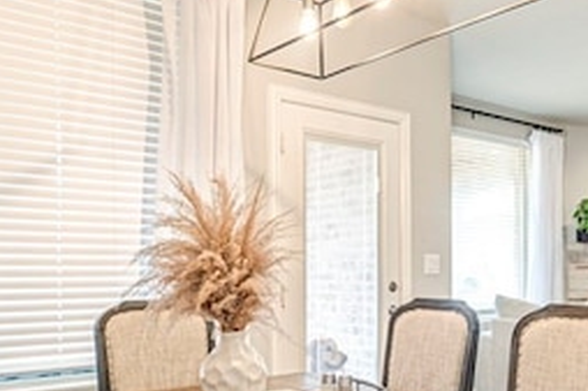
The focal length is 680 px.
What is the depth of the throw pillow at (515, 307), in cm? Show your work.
Edges: (496, 295), (543, 305)
Real size ≈ 30.4 cm
Size in the image = √((543 − 496)² + (305 − 295)²) = 48 px
Depth = focal length × real size ÷ size in the image = 680 × 30.4 ÷ 48 = 430.7 cm
